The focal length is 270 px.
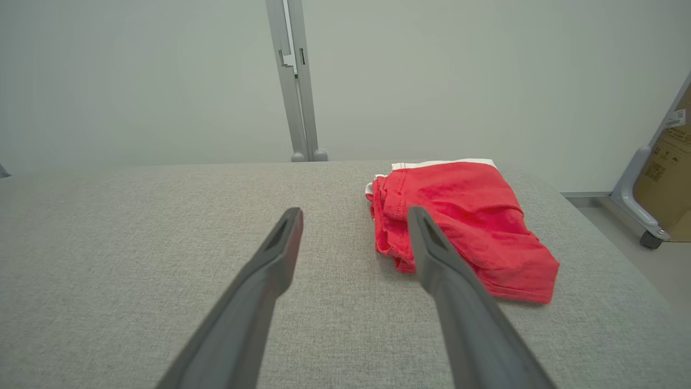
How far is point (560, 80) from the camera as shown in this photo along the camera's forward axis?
1.939 ft

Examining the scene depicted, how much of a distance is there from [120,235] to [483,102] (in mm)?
711

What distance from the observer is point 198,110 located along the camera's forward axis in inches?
24.47

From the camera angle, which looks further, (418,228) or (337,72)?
(337,72)

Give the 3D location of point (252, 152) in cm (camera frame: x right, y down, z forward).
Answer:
(-23.8, -10.7, 68.5)

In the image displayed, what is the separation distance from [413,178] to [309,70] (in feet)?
1.421

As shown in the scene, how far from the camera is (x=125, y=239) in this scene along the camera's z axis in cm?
26.8

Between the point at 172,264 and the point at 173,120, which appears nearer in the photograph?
the point at 172,264

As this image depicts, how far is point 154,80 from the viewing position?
583 millimetres

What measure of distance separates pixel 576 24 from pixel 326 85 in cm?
53.4

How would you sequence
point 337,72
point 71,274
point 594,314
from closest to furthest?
point 594,314 < point 71,274 < point 337,72

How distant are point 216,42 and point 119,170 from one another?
0.323 metres

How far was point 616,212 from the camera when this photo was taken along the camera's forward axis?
75.1 centimetres

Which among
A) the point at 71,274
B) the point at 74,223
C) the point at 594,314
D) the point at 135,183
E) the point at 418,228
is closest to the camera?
the point at 418,228

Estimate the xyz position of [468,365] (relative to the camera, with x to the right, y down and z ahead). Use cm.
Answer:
(2.8, 3.9, 5.9)

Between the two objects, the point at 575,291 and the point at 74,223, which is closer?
the point at 575,291

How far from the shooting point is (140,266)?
0.237 meters

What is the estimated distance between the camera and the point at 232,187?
1.133 ft

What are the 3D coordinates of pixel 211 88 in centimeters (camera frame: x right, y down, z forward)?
(-30.3, -23.9, 59.7)

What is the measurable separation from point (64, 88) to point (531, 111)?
3.625 ft

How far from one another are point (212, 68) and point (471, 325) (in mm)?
677

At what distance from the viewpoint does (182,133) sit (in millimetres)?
651

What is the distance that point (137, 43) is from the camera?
0.541 meters
